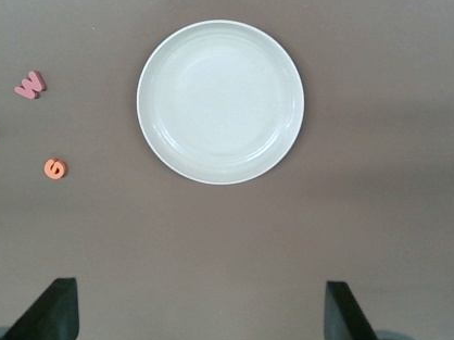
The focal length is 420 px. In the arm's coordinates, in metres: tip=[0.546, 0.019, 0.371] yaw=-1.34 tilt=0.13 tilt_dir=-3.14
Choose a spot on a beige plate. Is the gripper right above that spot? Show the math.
Beige plate: at (221, 102)
Going straight down, the gripper lands at: (229, 114)
Offset right in the picture ~ -0.010 m
Offset up in the picture ~ 0.015 m
Picture right, in the arm's axes = (cos(yaw), sin(yaw)) = (cos(-1.34), sin(-1.34)) = (0.229, -0.973)
Picture up, in the arm's axes = (-sin(yaw), cos(yaw)) = (0.973, 0.229)
Move = offset right * picture right + offset up * picture up = -0.010 * (0.229, -0.973) + 0.015 * (0.973, 0.229) = (0.012, 0.013) m
New position = tip + move = (0.546, 0.019) + (0.012, 0.013) = (0.558, 0.032) m
Distance to move = sqrt(0.012**2 + 0.013**2) = 0.018 m
Lined up (within 0.02 m)? 0.018 < 0.02, so yes
